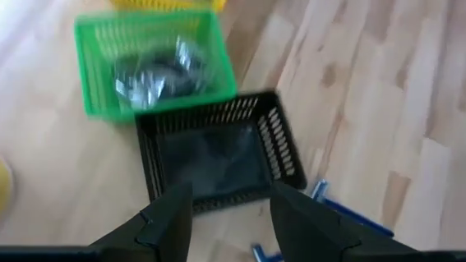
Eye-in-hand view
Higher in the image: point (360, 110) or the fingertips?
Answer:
Point (360, 110)
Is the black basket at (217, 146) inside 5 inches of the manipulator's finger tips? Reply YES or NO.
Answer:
NO
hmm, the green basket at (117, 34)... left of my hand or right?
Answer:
Left
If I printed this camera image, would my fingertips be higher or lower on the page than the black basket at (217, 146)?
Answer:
Lower
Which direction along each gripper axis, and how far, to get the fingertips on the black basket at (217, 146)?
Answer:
0.1 centimeters to the right / 4.9 centimeters down / 20.5 centimeters forward
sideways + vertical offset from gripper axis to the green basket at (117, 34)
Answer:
11.2 centimeters to the left / 7.7 centimeters up
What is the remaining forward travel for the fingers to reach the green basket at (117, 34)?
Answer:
About 22.5 centimeters
